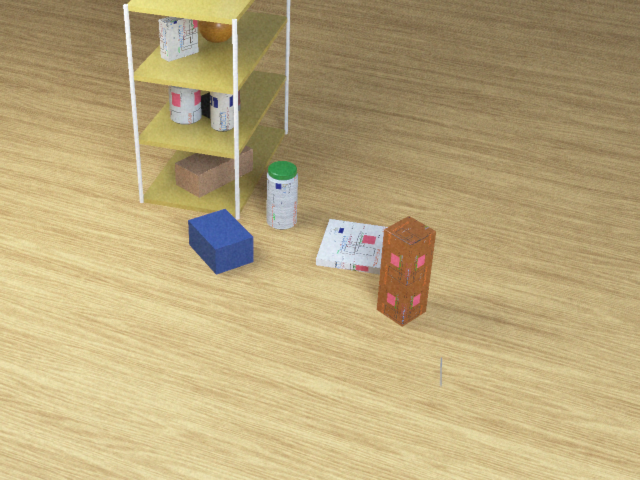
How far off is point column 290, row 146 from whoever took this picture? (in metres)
2.51 metres

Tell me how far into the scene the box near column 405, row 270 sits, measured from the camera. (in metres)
1.86 metres

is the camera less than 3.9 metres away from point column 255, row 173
Yes

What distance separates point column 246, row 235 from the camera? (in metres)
2.06 metres

